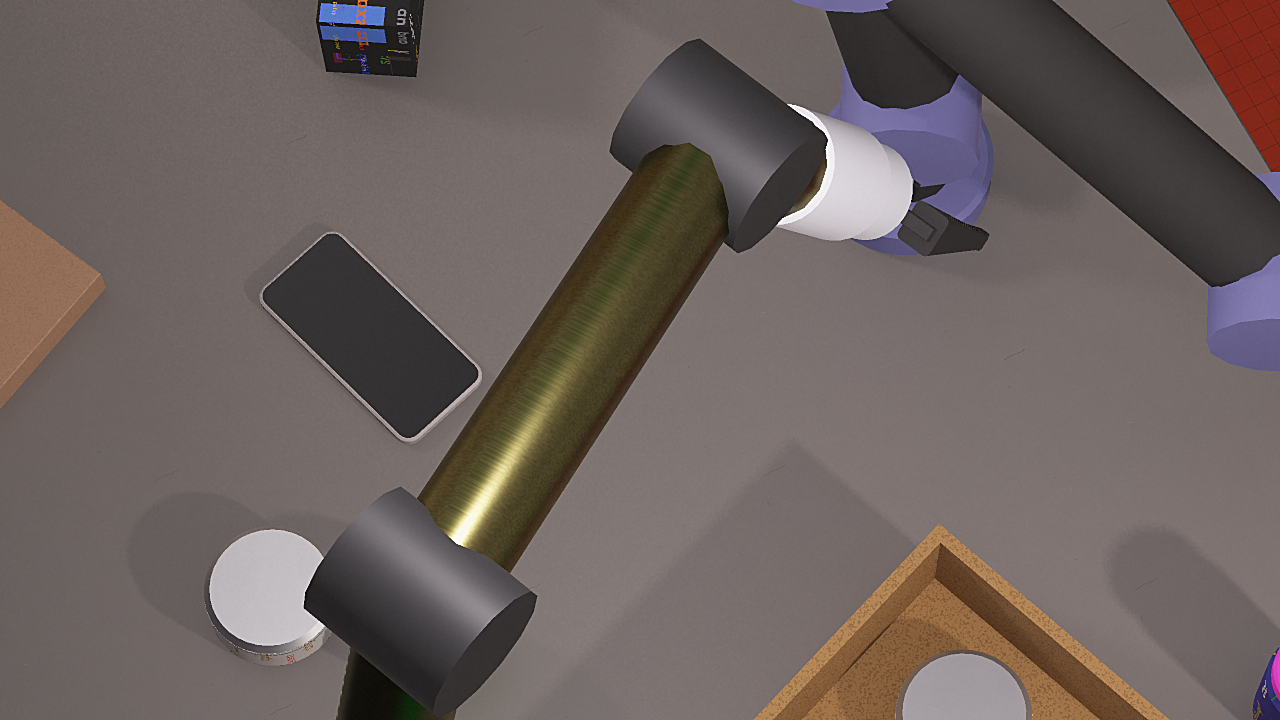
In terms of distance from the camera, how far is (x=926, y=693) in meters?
2.662

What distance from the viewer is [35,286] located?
2.783m

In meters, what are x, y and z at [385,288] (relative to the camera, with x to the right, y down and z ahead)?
(-0.167, -0.047, 2.798)

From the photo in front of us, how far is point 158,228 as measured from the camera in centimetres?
282.5

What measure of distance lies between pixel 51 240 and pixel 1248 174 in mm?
783

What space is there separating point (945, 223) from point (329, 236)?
21.95 inches

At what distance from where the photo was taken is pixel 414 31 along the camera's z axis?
282.8 cm

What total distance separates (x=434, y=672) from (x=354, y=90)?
86.3 cm

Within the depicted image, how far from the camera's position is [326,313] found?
9.160ft

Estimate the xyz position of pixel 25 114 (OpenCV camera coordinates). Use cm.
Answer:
(-41.1, -16.4, 285.6)

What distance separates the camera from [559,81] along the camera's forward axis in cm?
285.8

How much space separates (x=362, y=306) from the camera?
2.793m

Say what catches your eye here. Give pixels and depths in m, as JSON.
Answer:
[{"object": "phone", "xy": [371, 337], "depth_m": 2.785}]

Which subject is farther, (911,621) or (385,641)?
(911,621)

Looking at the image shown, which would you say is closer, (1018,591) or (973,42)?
(973,42)

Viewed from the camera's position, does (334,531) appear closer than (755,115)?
No

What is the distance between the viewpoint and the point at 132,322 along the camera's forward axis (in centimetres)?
280.1

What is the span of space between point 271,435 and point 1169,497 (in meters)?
0.581
